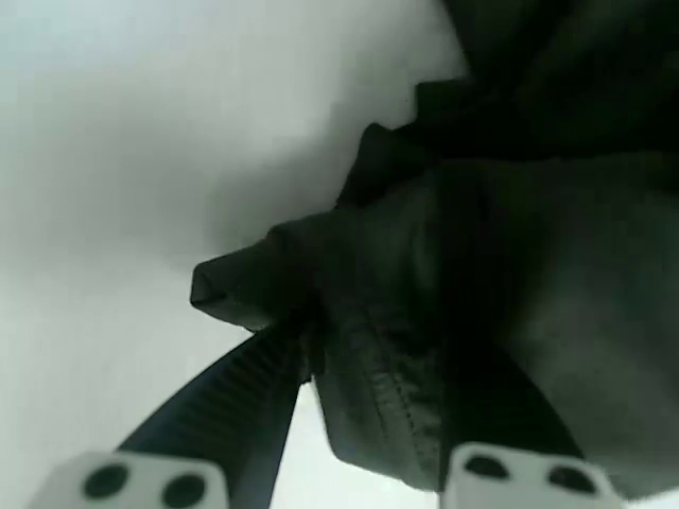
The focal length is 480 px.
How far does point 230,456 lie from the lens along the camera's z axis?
8.2cm

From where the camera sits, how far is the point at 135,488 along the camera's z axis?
0.227 feet

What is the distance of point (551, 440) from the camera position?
0.085 metres

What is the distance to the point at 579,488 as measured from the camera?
0.074 m

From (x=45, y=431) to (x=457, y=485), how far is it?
0.157 metres

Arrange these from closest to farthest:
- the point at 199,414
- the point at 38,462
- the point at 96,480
the point at 96,480
the point at 199,414
the point at 38,462

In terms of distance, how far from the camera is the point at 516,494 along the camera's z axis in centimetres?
7.1

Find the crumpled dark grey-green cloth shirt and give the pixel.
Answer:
(509, 266)

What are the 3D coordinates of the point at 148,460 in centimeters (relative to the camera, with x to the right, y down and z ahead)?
(-3.1, 3.2, 7.4)

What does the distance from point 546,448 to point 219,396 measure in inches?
2.43

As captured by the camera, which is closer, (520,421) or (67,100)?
(520,421)

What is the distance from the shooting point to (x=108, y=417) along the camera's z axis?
6.58 inches

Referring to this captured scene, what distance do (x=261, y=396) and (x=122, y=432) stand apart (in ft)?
0.329

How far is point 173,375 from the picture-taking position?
0.166m

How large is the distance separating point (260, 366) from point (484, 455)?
0.051 metres

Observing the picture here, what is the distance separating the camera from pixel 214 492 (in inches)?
2.77

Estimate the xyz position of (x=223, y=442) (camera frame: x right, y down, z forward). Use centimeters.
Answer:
(-2.2, 3.3, 8.5)

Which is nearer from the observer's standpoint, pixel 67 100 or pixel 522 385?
pixel 522 385
